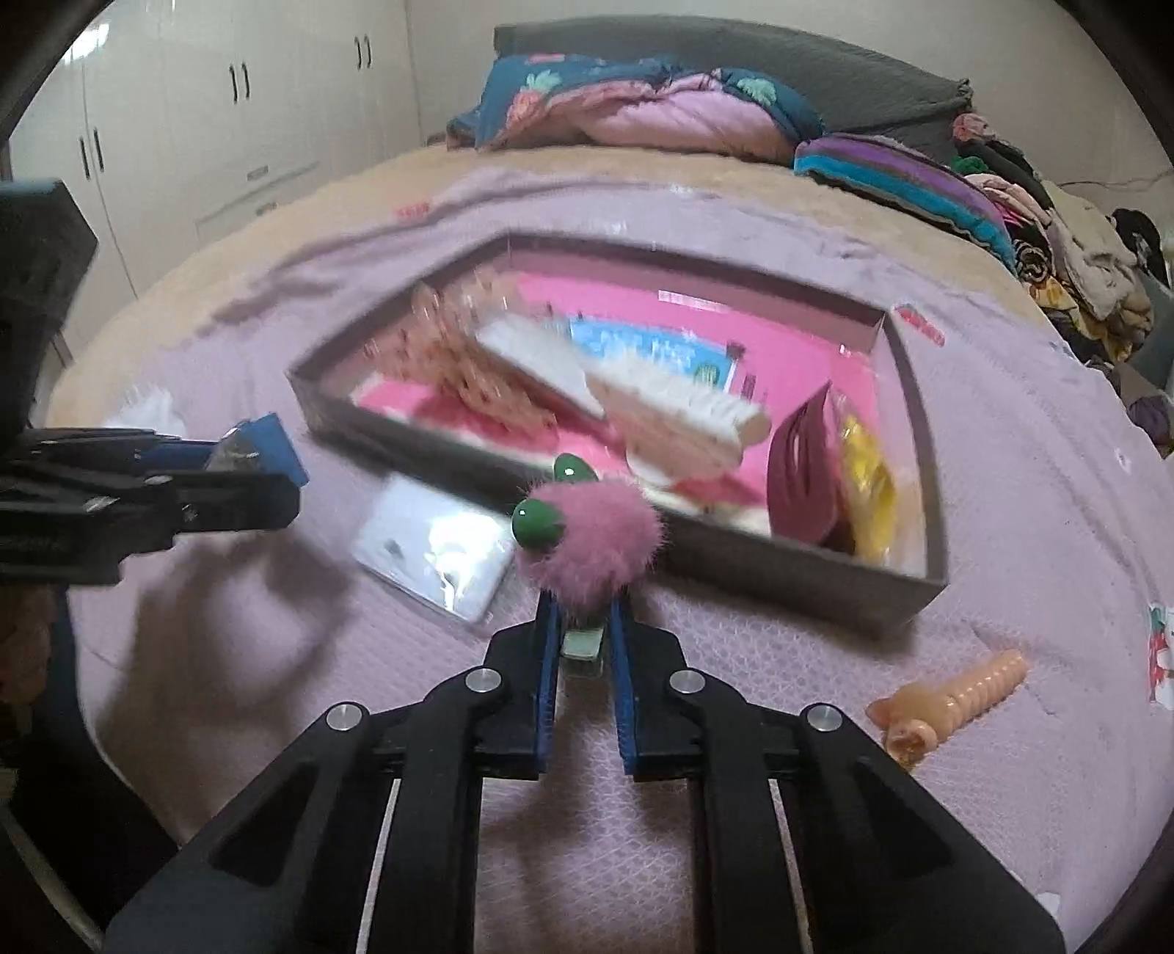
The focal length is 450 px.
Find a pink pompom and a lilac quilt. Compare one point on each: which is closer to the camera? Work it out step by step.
Pink pompom: pixel (613, 534), depth ≈ 11.1 cm
Lilac quilt: pixel (221, 643), depth ≈ 13.5 cm
Comparison: 11.1 < 13.5
Closer to the camera: pink pompom
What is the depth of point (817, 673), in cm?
13.1
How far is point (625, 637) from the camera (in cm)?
9.4
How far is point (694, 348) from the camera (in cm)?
25.6
